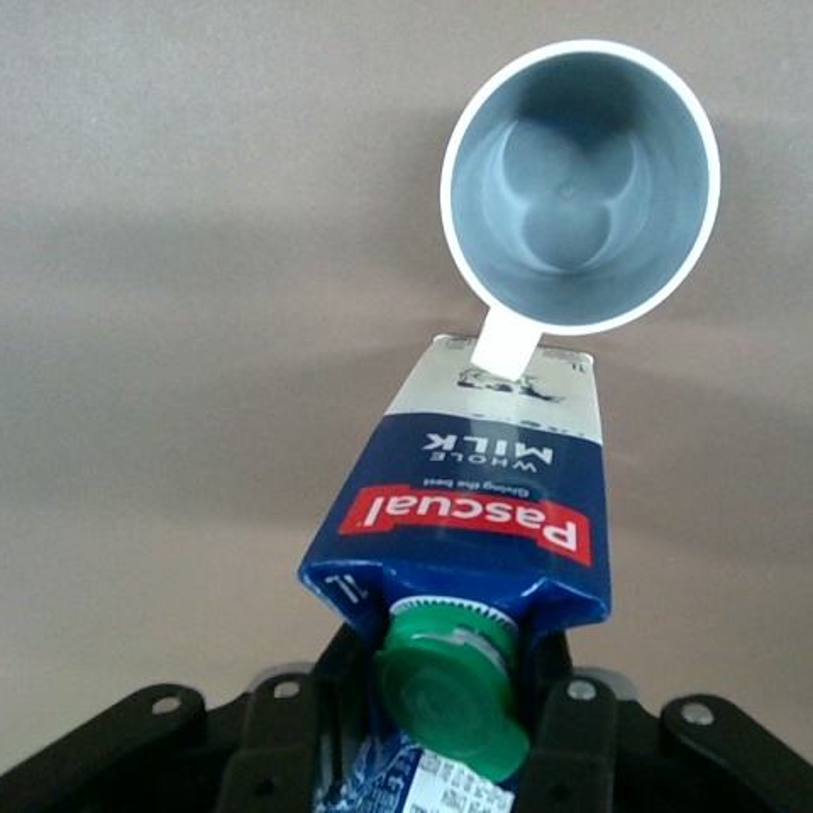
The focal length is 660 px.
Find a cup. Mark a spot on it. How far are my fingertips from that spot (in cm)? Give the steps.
Where the fingertips would meet: pixel (455, 661), depth ≈ 16.4 cm
Cup: pixel (580, 190), depth ≈ 27.7 cm
Ahead = object depth - fingertip depth = 27.7 - 16.4 = 11.3 cm
Right of the fingertips ≈ 4.6 cm
Down from the fingertips ≈ -15.7 cm
Straight-line distance = sqrt(ahead^2 + right^2 + down^2) = sqrt(11.3^2 + 4.6^2 + (-15.7)^2) = 19.9 cm
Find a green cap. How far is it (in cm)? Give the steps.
Pixel: (444, 664)
Edges: (437, 602), (459, 761)
Apparent span = sqrt((459 - 437)^2 + (761 - 602)^2) = 161 px
Actual span ≈ 3.3 cm
Distance = focal length * actual span / apparent span = 660 * 3.3 / 161 = 13.5 cm
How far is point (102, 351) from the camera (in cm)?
32.2
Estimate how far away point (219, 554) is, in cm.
35.8
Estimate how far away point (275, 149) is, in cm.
28.4
